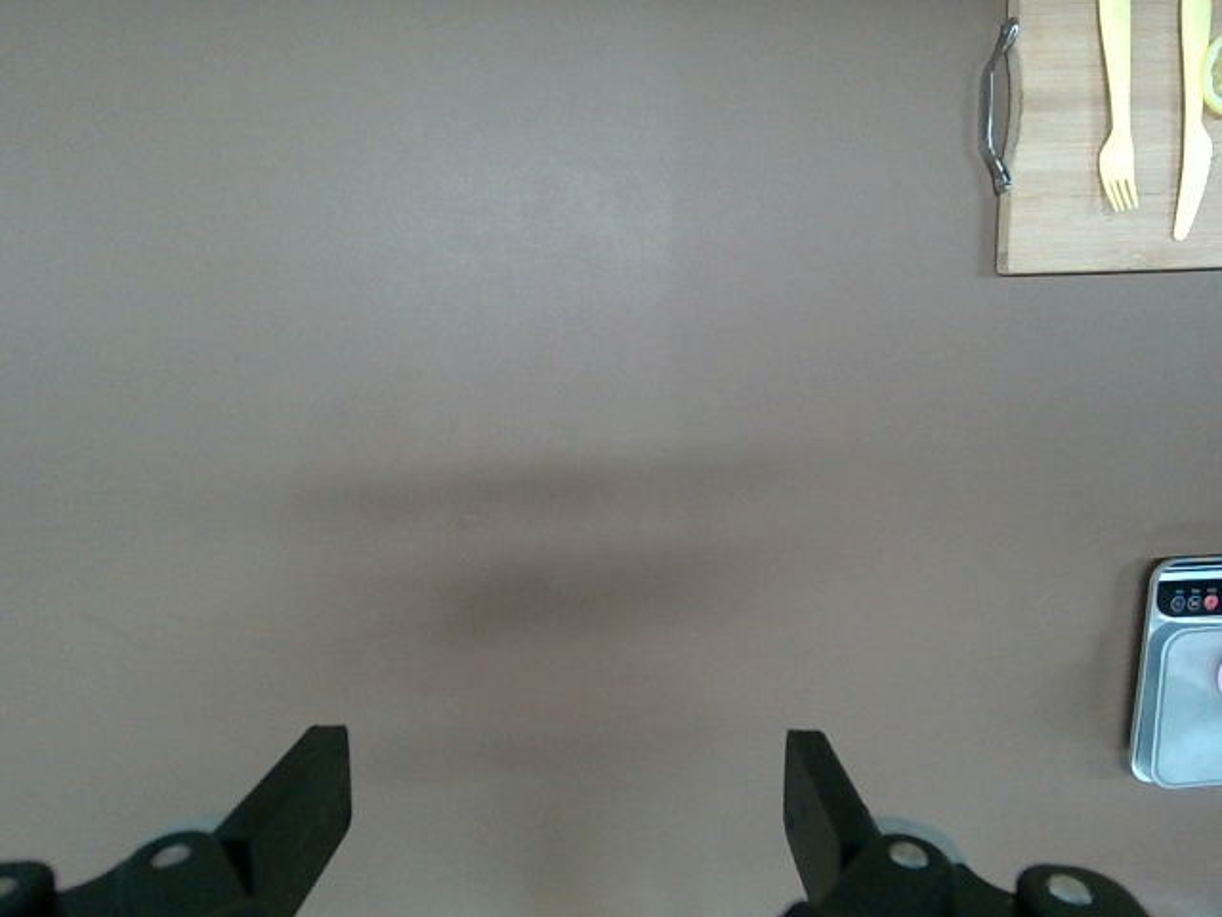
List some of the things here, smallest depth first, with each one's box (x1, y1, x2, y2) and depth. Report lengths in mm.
yellow fork: [1098, 0, 1138, 212], 544 mm
wooden tray: [997, 0, 1222, 275], 552 mm
silver digital scale: [1130, 556, 1222, 789], 615 mm

